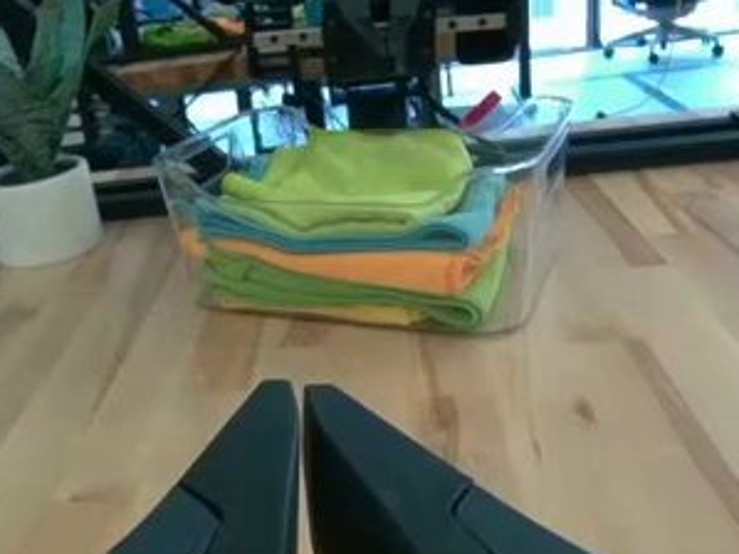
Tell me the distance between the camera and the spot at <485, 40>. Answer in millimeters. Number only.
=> 556
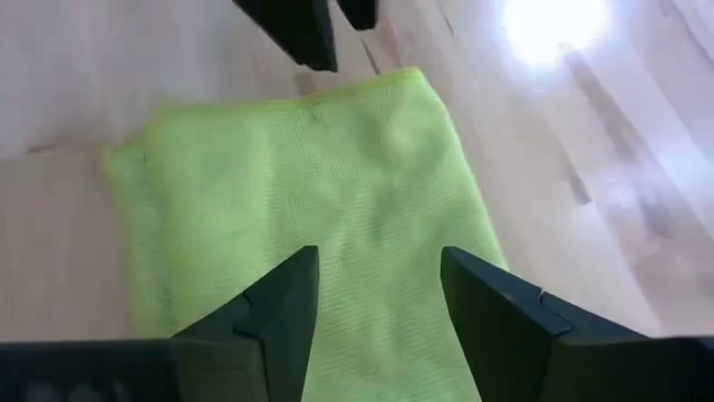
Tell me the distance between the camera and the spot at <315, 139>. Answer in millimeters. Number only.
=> 178
